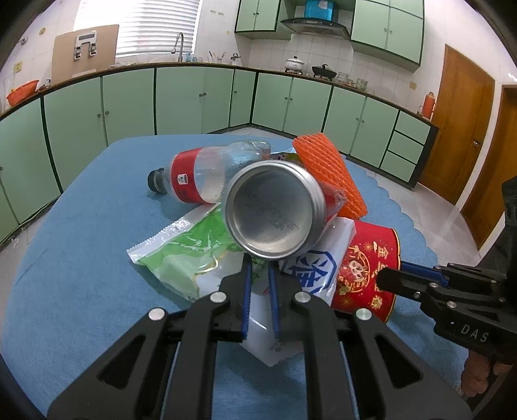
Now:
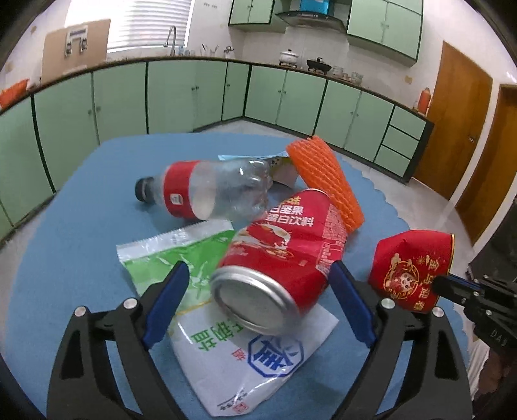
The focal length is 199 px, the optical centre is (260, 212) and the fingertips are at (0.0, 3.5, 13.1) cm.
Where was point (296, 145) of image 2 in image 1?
[302, 139]
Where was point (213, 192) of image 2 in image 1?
[219, 176]
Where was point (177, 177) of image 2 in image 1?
[183, 160]
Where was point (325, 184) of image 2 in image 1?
[330, 173]
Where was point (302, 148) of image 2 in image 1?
[307, 142]
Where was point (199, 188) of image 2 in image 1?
[205, 170]
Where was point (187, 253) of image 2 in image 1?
[193, 234]
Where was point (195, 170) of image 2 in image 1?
[201, 152]
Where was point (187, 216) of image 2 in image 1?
[193, 197]
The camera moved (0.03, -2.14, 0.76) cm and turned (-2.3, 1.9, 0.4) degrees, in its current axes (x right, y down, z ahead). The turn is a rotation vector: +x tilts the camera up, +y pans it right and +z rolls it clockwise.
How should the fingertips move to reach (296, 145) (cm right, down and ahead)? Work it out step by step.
Match in image 1: (302, 139)
Lens distortion: too large to triangulate
Depth by eye ~ 22.3 cm
Right of the camera ~ 4.3 cm
Down from the camera ~ -7.9 cm
Offset = (right, down, depth) - fingertips = (4.3, -7.9, 22.3) - (0.0, 3.5, 13.1) = (4.3, -11.4, 9.2) cm
Between the fingers? no
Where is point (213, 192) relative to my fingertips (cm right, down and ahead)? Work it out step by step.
Match in image 1: (219, 176)
Lens distortion: small
With the camera's turn undone = (219, 176) rotated by (2.3, -1.9, -0.4) degrees = (211, 168)
Parallax in y = 168 - 192 = -24 px
Pixels from centre = 168 - 212 = -44 px
Depth = (focal length * move down - pixels from centre * move ahead) / parallax = (199 * (-2.14) - (-44) * 0.76) / (-24) = (-425.86 - (-33.44)) / (-24) = -392.42 / (-24) = 16.4 cm
Right of the camera = (x - centre x) * depth / focal length = (213 - 260) * 16.4 / 199 = -3.9 cm
Down from the camera = (y - centre y) * depth / focal length = (192 - 212) * 16.4 / 199 = -1.6 cm
Offset = (right, down, depth) - fingertips = (-3.9, -1.6, 16.4) - (0.0, 3.5, 13.1) = (-3.9, -5.1, 3.3) cm
Between the fingers? no
